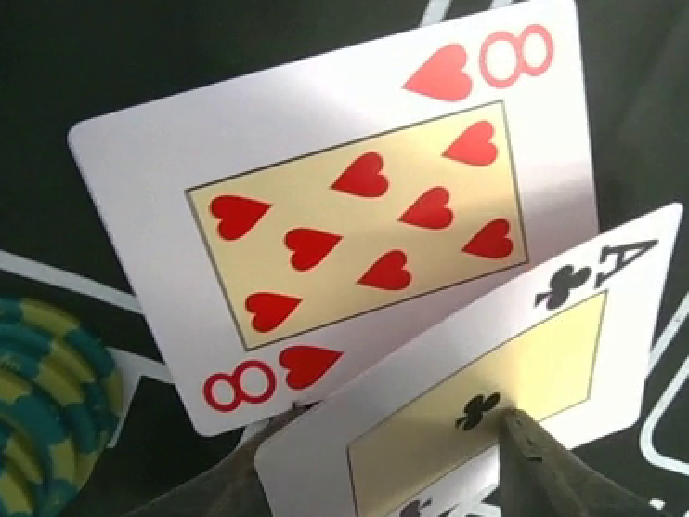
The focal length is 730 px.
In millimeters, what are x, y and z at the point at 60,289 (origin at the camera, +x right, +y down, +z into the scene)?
(-50, 6, 133)

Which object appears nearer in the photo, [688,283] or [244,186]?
[244,186]

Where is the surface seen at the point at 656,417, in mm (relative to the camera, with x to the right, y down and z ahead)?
(74, 37, 164)

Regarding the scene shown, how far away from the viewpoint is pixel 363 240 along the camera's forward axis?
0.452 feet

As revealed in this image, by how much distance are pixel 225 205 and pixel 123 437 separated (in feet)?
0.17

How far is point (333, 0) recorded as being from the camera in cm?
12.2

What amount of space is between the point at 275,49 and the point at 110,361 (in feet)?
0.21

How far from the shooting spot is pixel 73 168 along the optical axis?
126mm

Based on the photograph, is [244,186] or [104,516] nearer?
[244,186]

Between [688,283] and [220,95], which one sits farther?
[688,283]

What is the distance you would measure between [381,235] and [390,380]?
29 millimetres

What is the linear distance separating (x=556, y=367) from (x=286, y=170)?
0.06 m

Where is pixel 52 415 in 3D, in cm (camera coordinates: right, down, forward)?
(-5.0, 2.7, 12.8)

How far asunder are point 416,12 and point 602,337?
0.07 metres

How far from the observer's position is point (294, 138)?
0.13 m

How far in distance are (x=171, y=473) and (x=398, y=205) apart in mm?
72

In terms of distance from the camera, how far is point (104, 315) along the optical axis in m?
0.14

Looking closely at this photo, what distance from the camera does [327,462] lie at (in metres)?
0.12

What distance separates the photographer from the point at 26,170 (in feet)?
0.41

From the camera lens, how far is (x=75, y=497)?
149 millimetres

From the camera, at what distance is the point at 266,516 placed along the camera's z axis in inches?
4.31
